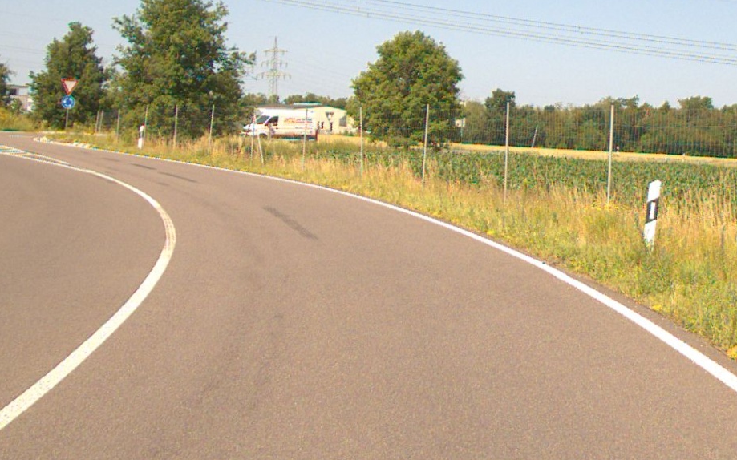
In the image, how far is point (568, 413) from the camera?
7.19 metres

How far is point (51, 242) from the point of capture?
61.9 ft

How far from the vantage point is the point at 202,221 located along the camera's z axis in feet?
73.0

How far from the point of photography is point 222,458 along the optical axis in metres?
6.52

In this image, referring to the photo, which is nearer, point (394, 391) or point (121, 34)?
point (394, 391)

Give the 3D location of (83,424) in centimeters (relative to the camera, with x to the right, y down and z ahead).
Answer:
(-154, 101, 741)

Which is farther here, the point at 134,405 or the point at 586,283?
the point at 586,283

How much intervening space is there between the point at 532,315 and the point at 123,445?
16.5 feet

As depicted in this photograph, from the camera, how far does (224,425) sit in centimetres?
717

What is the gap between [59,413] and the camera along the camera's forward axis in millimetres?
7710

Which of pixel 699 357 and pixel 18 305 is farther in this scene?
pixel 18 305

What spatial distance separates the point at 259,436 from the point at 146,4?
209ft

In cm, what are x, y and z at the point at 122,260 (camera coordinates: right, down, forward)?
(-298, 33, 1633)

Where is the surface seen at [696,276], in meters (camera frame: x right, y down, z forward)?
(3.34, 0.46, 12.99)

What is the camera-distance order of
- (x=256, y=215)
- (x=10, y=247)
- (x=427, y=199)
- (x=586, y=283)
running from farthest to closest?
(x=427, y=199) → (x=256, y=215) → (x=10, y=247) → (x=586, y=283)

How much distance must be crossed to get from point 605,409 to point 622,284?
551cm

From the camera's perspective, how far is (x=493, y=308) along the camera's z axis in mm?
11690

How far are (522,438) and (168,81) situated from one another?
209ft

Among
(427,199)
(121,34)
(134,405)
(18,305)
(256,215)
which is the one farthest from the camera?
(121,34)

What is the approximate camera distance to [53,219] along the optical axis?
2316 cm

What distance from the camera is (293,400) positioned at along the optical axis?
7917 millimetres

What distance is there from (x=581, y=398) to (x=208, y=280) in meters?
7.10

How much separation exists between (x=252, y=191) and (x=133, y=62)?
40.8 metres
